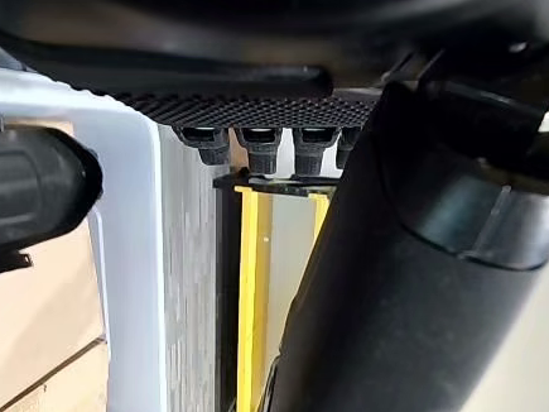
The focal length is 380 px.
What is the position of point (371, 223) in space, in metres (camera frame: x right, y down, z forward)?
(0.015, 0.003, 0.061)

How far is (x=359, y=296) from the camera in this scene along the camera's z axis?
65 mm

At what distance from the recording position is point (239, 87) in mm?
63

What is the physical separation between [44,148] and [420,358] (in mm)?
432

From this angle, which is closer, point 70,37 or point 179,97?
point 70,37

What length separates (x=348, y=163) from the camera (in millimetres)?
67

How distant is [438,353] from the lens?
66 millimetres

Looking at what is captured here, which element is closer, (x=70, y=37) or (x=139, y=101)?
(x=70, y=37)

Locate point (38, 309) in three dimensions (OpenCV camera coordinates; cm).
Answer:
(-24.9, 10.9, 42.5)

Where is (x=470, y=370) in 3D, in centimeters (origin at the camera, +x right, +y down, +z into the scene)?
(3.5, 3.0, 6.9)

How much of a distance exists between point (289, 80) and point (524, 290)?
0.168ft

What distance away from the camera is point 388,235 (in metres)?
0.06

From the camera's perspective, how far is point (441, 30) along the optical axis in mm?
49

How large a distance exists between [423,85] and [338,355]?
0.163ft

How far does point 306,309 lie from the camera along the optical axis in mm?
78

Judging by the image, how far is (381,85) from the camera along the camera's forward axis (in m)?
0.06

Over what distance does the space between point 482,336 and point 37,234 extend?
0.45 meters

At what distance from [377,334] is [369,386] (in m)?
0.01

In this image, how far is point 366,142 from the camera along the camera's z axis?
6.3 centimetres

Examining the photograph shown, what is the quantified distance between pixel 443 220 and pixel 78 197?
1.498 feet
